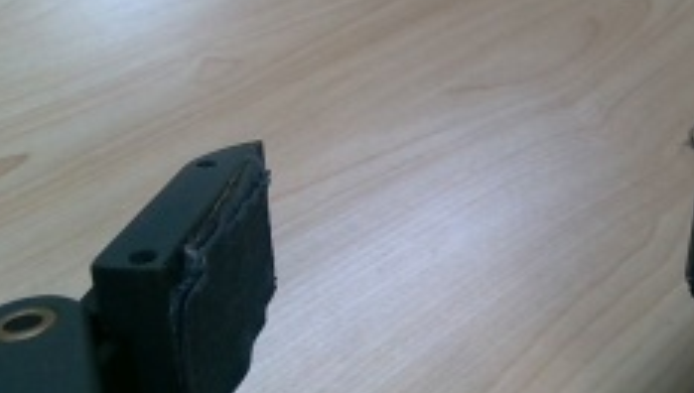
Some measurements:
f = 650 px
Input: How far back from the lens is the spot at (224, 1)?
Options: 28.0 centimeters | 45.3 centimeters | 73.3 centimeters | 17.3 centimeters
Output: 28.0 centimeters
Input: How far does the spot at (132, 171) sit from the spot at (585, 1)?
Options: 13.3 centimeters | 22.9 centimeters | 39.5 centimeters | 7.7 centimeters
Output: 22.9 centimeters
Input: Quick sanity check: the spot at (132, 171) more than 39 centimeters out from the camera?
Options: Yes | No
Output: No
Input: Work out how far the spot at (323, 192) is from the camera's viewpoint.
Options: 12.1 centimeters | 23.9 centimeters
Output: 23.9 centimeters
